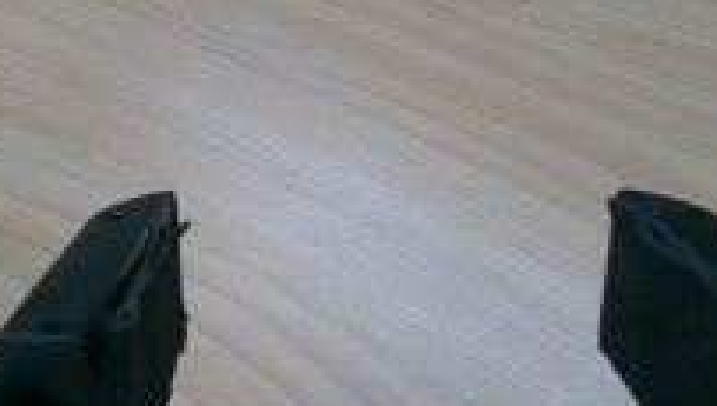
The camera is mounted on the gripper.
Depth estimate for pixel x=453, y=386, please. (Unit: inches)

8.6

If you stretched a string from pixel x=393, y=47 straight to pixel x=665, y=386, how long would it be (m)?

0.234

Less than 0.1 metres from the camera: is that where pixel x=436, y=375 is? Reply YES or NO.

NO

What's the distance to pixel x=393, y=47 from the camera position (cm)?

30.5

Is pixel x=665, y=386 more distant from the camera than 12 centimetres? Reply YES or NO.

NO

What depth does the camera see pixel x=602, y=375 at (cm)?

21.6

